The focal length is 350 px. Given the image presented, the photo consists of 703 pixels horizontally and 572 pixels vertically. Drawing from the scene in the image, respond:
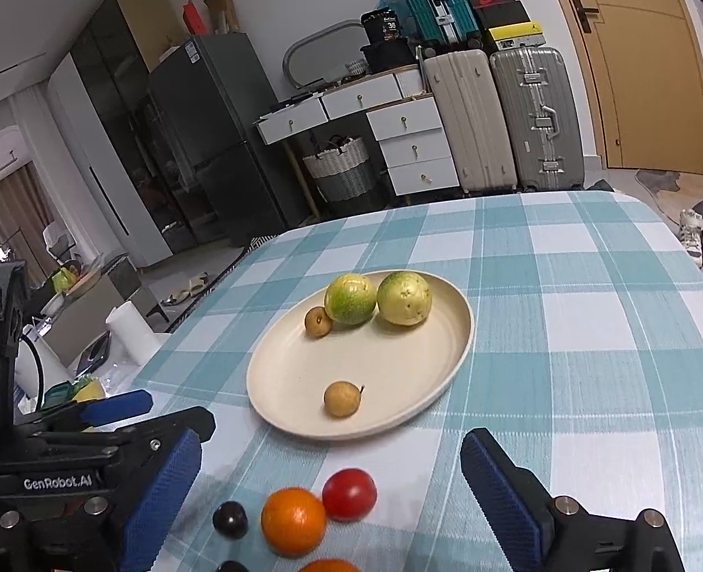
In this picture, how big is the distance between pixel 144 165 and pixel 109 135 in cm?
48.7

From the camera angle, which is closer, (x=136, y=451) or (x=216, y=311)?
(x=136, y=451)

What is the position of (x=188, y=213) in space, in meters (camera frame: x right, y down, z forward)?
(-1.253, -0.608, 2.499)

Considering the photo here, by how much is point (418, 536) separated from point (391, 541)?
0.051 feet

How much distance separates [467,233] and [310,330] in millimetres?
243

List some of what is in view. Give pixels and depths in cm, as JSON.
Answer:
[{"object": "cream plate", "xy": [387, 367], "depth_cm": 27.4}]

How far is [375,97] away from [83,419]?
1711mm

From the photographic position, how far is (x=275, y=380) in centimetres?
29.9

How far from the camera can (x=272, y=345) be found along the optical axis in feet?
1.085

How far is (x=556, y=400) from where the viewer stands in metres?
0.196

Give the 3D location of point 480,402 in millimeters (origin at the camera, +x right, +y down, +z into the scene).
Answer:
(90, 77, 219)

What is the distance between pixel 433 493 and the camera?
6.85 inches

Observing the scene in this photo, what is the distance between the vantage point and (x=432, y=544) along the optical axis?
0.480 feet

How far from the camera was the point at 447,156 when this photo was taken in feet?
5.169

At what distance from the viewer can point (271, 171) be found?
1.985 meters

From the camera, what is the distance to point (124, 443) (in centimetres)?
11.6

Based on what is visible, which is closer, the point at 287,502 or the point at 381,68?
the point at 287,502

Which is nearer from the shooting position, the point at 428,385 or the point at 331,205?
the point at 428,385
